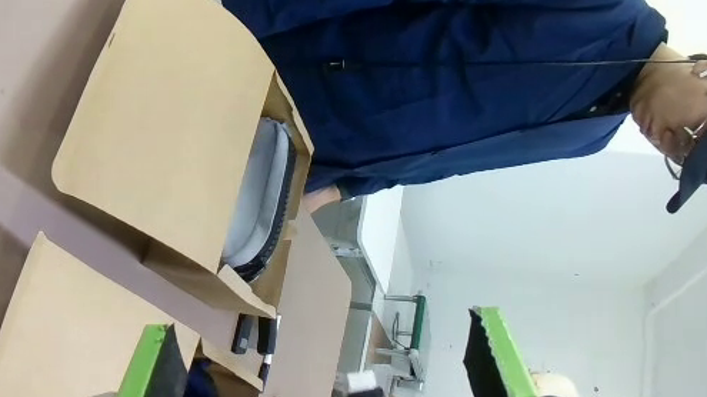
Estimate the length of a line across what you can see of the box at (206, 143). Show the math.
True size ≈ 25.1 cm
Edges: (148, 263), (255, 42)
Size in the image = √((255 − 148)² + (263 − 42)²) = 246 px
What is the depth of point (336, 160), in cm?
82.6
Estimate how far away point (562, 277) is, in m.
3.879
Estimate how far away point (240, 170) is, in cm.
50.5
